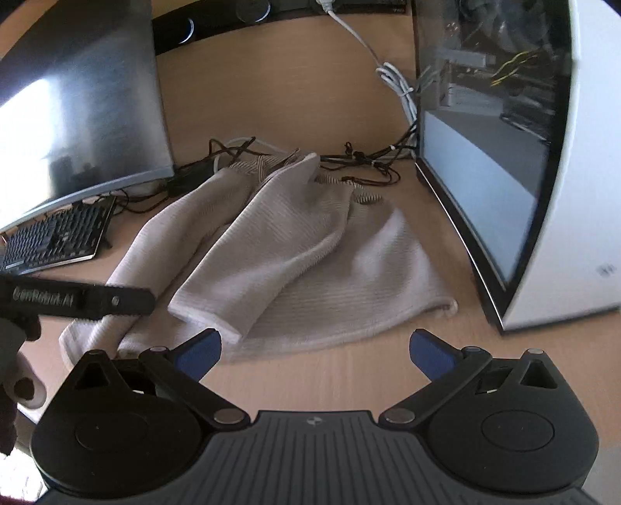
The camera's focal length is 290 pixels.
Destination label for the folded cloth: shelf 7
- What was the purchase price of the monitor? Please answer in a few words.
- The photo cannot show that.
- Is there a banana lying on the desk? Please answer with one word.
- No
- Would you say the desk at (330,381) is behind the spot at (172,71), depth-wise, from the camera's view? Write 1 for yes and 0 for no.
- 0
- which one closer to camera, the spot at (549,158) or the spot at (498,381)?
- The spot at (498,381).
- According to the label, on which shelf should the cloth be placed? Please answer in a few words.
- Shelf 7
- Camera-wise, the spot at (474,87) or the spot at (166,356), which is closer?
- I'd say the spot at (166,356).
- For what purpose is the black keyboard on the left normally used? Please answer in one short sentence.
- It is normally used to type text and commands into a computer.
